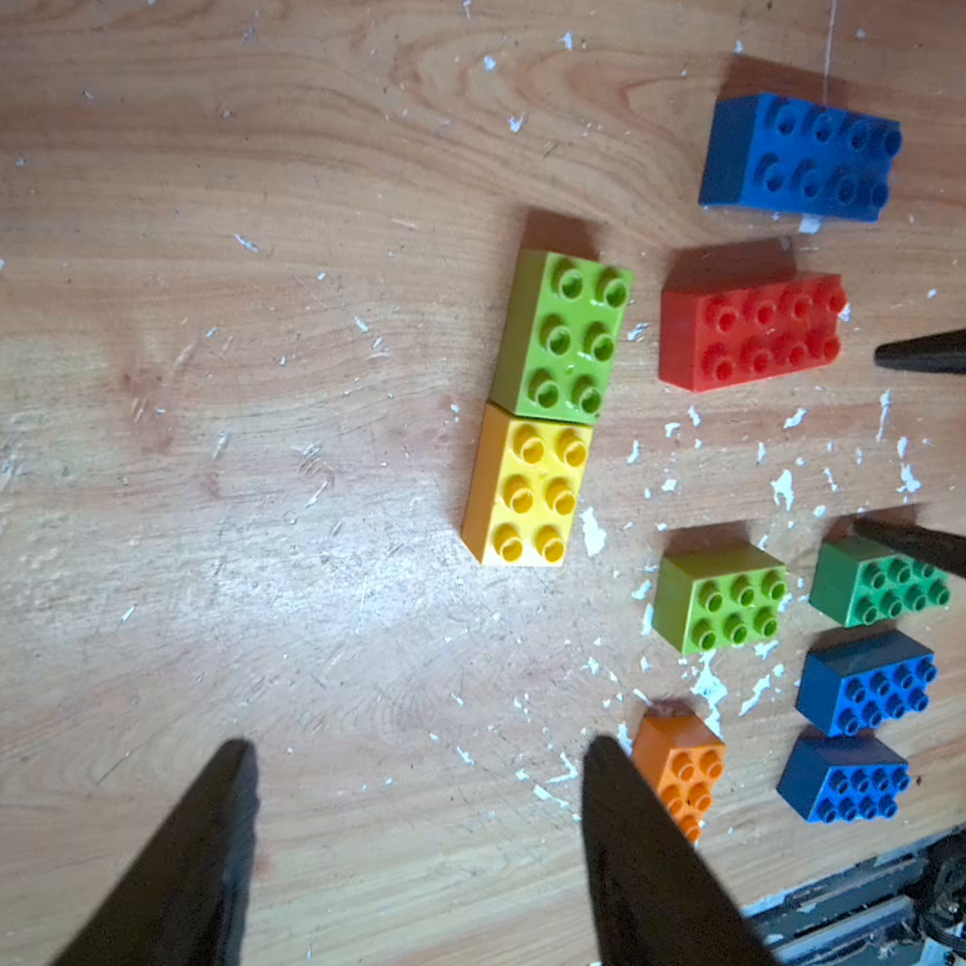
If I'm looking into the lens and want the lime-green studded plastic brick at (571, 294) moved next to the blue two-by-four plastic brick at (797, 157), do I move it to my right or left?
left
Which of the yellow studded plastic brick at (528, 451) or the lime-green studded plastic brick at (571, 294) would a wiper moving upward from the image's bottom border reach sooner?
the yellow studded plastic brick
Which way does the blue two-by-four plastic brick at (797, 157) slide in the picture if it's pulled toward the lime-green studded plastic brick at (571, 294), right or left?
left
Suppose the image is mirrored top-to-bottom; is the yellow studded plastic brick at (528, 451) then positioned higher in it than the blue two-by-four plastic brick at (797, 157)?
yes
